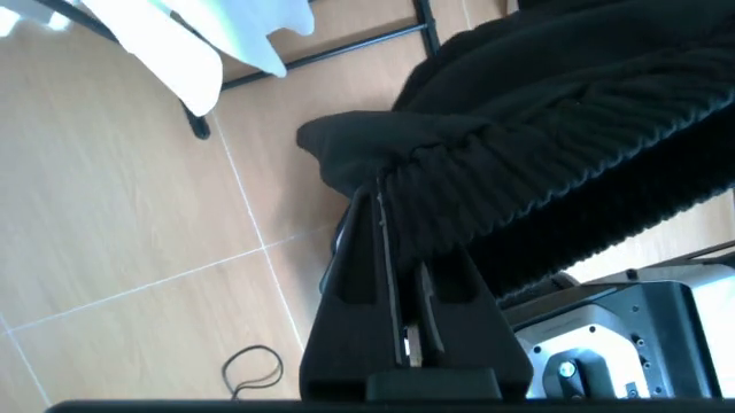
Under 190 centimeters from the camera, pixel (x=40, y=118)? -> Yes
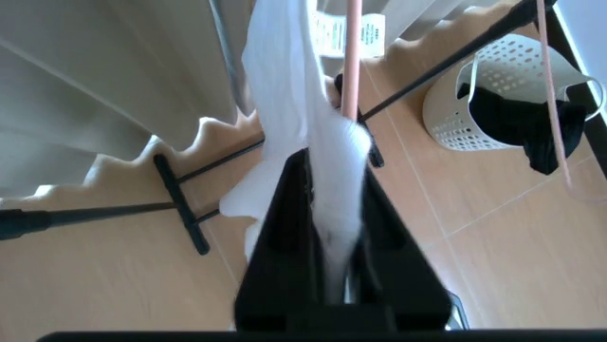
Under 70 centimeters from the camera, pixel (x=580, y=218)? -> No
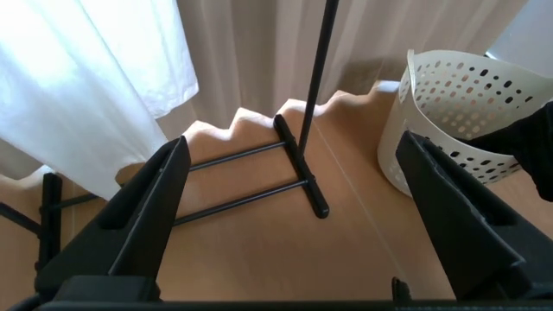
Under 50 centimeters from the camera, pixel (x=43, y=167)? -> No
